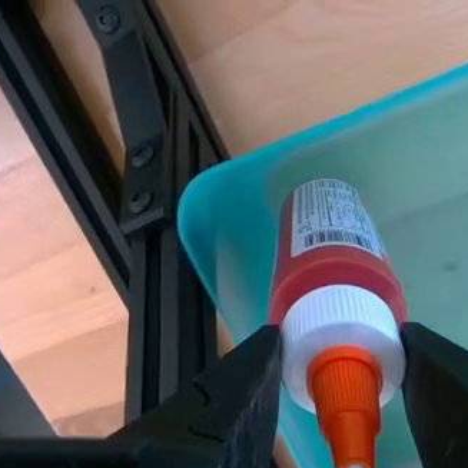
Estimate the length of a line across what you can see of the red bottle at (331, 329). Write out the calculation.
Physical size: about 2.4 cm
Opposite edges: (282, 328), (396, 331)
Size in pixels = sqrt((396 - 282)^2 + (331 - 328)^2) = 114 px
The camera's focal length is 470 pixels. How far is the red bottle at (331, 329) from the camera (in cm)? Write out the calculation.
Distance from the camera = focal length * physical size / size in pixels = 470 * 2.4 / 114 = 9.9 cm
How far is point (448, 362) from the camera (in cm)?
8.0
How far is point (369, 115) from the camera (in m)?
0.177
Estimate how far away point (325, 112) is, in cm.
18.3
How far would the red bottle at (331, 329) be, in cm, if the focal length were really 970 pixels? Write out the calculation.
Distance from the camera = focal length * physical size / size in pixels = 970 * 2.4 / 114 = 20.4 cm
